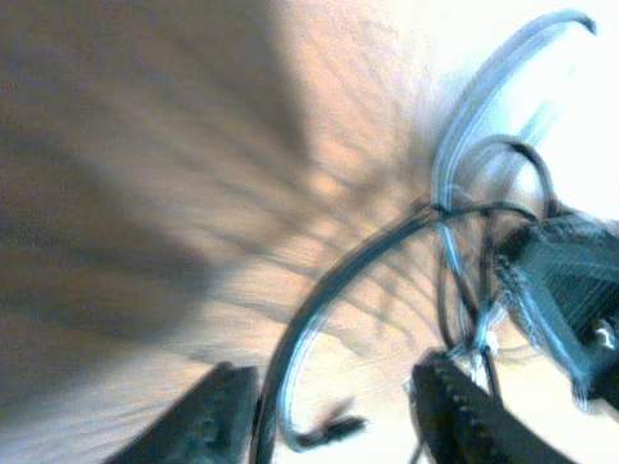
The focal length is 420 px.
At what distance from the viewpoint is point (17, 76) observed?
6.5cm

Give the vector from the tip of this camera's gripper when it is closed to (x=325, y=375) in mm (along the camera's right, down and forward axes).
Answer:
(4, 34, 102)

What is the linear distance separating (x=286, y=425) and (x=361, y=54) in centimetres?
15.0

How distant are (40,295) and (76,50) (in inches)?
1.71

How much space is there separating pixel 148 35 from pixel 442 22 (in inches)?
6.17

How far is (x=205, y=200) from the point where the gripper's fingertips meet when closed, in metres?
0.052

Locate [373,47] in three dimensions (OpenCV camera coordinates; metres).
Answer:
(0.023, -0.066, 0.147)

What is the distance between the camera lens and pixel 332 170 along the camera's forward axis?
14.9 centimetres

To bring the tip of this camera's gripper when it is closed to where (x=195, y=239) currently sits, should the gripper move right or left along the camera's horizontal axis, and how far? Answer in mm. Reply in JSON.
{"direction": "left", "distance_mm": 32}

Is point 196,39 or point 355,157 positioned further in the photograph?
point 355,157

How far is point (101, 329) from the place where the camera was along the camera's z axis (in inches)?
3.57

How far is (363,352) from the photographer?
0.760ft

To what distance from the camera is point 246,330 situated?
13.5 cm

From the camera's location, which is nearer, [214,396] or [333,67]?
[214,396]

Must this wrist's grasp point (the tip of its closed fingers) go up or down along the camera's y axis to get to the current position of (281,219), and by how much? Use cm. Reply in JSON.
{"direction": "up", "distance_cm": 3.8}

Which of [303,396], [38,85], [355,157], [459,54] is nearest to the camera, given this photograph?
[38,85]

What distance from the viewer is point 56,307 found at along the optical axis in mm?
81

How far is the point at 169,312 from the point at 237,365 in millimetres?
41

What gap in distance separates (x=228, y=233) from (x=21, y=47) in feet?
0.201

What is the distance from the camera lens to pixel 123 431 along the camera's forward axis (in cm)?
10.4

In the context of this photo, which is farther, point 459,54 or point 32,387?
point 459,54

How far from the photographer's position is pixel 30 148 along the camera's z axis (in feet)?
0.228

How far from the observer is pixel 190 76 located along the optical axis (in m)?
0.090

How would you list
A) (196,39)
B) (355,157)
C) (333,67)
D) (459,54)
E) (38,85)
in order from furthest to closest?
(459,54) > (355,157) > (333,67) > (196,39) > (38,85)

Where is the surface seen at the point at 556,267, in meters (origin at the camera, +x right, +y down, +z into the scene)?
(0.097, 0.014, 0.158)

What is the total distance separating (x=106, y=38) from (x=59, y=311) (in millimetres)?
51

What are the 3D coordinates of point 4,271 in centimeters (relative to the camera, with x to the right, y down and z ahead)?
(-5.1, 0.7, 7.2)
